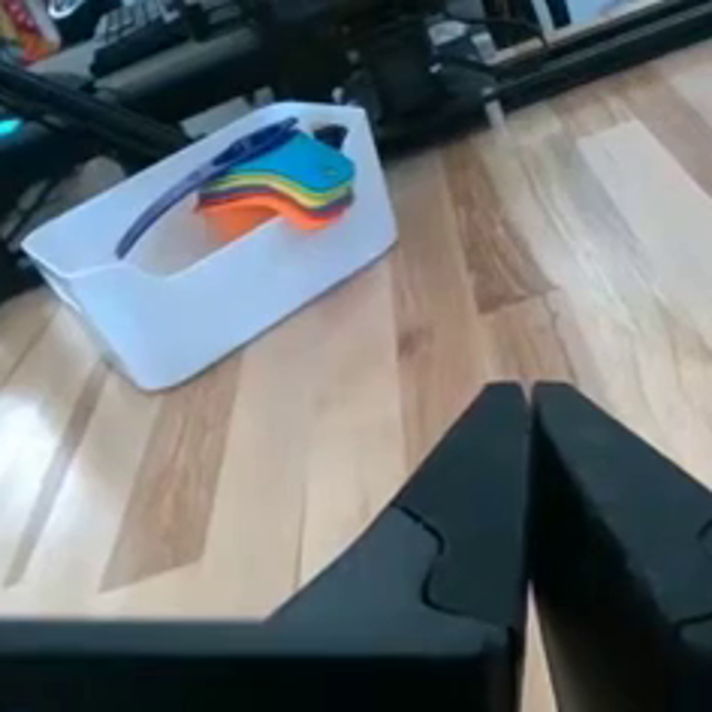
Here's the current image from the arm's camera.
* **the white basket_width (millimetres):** 187
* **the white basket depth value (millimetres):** 520
